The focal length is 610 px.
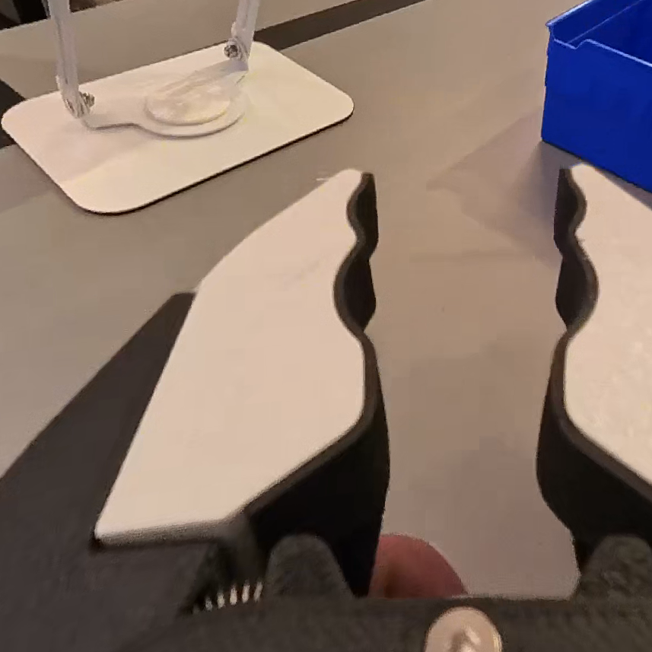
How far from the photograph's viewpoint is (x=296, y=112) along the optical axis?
19.84 inches

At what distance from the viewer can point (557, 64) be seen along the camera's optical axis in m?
0.410

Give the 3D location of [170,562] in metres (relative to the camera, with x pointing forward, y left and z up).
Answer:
(0.068, 0.013, -0.021)

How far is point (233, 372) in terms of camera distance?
8.5cm

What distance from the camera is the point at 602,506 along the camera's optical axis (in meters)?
0.068

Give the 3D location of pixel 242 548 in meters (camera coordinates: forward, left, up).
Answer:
(0.070, 0.007, -0.021)

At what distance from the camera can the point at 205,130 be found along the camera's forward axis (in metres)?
0.483

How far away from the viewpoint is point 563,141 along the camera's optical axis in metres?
0.458

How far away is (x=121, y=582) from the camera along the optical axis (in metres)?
0.068

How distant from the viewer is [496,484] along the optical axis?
11.73 inches

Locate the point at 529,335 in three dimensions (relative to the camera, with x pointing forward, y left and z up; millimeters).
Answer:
(350, -123, -4)

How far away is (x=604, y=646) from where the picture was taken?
5.0cm
